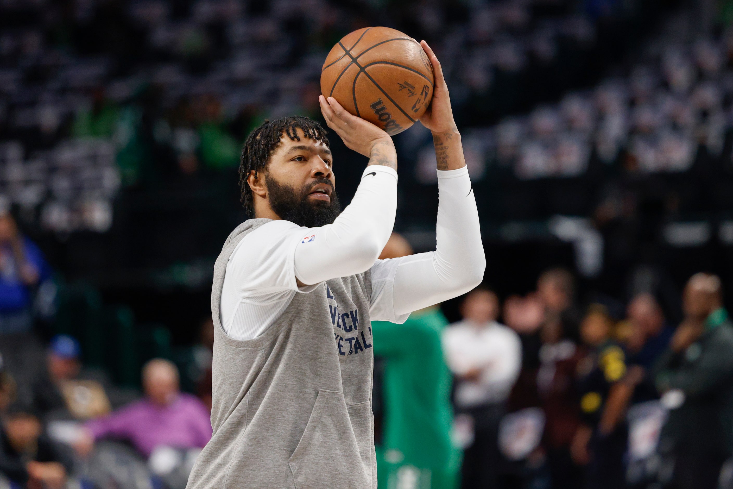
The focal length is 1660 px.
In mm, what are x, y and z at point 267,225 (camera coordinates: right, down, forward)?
(-261, -51, 4371)

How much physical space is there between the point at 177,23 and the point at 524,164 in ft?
40.1

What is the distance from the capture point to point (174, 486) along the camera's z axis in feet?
43.7

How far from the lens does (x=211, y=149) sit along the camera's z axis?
20656 mm

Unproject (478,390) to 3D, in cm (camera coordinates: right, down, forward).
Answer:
(95, 124, 1404)

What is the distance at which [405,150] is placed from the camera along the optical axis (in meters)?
20.8

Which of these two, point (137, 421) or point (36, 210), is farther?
point (36, 210)

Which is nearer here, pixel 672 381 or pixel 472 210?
pixel 472 210

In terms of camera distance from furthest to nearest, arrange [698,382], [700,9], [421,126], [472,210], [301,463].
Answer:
[700,9] → [421,126] → [698,382] → [472,210] → [301,463]

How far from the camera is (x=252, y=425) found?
406 cm

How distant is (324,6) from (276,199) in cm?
2616

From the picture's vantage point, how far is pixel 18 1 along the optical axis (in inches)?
1254

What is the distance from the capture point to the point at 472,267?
4.75 meters

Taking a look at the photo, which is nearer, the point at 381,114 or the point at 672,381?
the point at 381,114

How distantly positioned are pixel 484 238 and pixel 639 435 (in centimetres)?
411

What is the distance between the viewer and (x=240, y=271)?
14.0ft

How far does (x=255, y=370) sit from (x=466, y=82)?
21.8 m

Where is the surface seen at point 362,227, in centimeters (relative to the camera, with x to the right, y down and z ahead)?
(-1, -4, 399)

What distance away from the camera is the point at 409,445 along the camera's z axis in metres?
9.20

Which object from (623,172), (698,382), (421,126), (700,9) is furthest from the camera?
(700,9)

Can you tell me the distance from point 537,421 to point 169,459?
3.10m

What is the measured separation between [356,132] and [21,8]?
28.1 meters

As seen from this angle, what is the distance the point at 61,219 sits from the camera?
19266 mm
